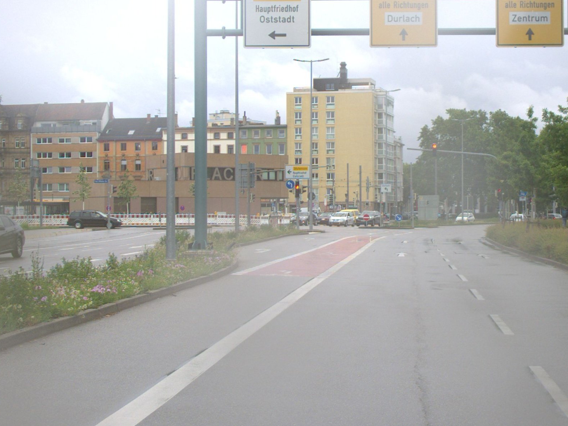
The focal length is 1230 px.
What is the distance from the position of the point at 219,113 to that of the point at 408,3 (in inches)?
222

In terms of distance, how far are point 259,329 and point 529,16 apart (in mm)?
19254

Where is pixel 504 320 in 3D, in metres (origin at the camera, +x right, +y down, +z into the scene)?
(3.02, 1.45, 16.82)

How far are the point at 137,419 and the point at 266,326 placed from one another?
265 inches

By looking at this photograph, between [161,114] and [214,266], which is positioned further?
[161,114]

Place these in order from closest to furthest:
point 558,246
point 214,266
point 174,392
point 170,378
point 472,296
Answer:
point 174,392 < point 170,378 < point 472,296 < point 214,266 < point 558,246

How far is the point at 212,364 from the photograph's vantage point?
11.2m

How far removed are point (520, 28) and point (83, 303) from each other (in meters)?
19.8

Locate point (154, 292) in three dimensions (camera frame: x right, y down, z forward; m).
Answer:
(-1.98, 1.21, 18.75)

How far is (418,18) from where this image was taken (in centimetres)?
3171

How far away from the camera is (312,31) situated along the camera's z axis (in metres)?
31.8

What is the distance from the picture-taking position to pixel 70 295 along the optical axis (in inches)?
608

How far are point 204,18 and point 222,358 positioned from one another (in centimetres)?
2117

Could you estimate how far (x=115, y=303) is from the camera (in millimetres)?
16600

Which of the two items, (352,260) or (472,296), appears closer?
(472,296)

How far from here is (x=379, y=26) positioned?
31787 millimetres

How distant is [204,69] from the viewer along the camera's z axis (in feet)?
105

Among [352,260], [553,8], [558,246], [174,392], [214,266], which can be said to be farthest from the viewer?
[558,246]

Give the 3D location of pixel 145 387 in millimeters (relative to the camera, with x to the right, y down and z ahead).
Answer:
(-1109, 1388, 9817)

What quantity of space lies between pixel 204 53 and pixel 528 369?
21620 mm

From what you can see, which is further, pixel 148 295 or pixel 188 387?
pixel 148 295

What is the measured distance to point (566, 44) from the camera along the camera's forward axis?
31579 mm

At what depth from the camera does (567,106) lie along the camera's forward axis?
38.5 meters
